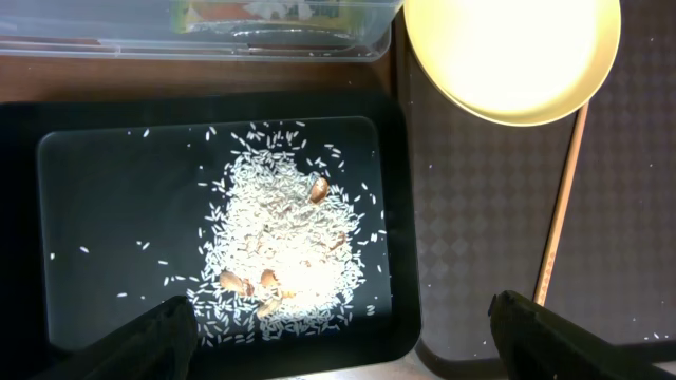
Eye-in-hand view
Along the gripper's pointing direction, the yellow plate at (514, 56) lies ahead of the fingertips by 238 mm.
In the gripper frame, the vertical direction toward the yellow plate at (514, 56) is up.
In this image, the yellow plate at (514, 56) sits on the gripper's right.
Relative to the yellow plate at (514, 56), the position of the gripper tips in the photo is lower.
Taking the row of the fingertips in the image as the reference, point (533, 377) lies below it.
